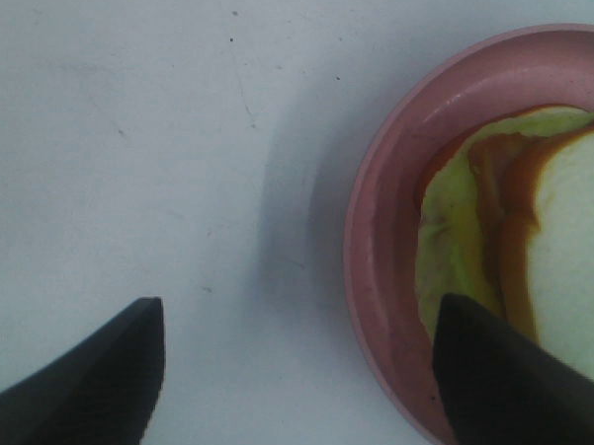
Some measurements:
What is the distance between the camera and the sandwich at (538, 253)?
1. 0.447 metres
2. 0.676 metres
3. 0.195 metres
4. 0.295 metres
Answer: 3. 0.195 metres
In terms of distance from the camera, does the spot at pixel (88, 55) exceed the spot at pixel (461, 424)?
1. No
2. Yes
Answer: 2. Yes
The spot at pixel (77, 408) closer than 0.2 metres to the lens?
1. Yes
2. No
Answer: 1. Yes
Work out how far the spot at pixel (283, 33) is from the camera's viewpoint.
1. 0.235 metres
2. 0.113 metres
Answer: 1. 0.235 metres
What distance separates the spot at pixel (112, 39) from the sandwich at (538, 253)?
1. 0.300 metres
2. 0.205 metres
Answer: 2. 0.205 metres
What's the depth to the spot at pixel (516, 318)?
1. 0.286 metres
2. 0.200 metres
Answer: 2. 0.200 metres
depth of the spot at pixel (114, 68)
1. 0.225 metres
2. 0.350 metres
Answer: 1. 0.225 metres
